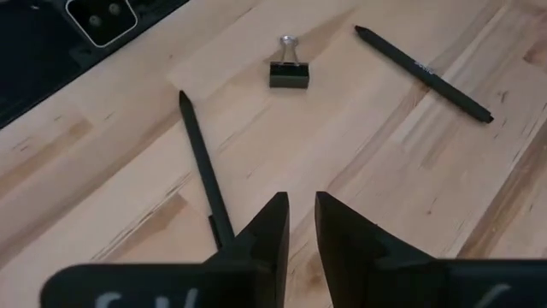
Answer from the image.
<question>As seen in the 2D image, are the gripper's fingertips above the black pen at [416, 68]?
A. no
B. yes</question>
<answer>A. no</answer>
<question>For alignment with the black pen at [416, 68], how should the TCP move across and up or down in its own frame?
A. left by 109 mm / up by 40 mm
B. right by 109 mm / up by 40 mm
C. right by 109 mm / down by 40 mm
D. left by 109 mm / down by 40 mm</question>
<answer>B. right by 109 mm / up by 40 mm</answer>
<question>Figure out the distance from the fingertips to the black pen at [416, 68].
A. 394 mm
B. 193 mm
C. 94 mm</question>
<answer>B. 193 mm</answer>
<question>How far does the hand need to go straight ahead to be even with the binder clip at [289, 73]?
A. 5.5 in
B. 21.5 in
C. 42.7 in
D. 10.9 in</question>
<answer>A. 5.5 in</answer>
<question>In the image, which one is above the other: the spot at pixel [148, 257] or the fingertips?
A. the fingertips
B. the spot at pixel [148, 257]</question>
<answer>A. the fingertips</answer>
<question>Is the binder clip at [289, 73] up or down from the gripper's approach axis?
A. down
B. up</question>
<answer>B. up</answer>
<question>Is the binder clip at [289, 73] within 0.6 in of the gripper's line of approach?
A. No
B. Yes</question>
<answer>A. No</answer>
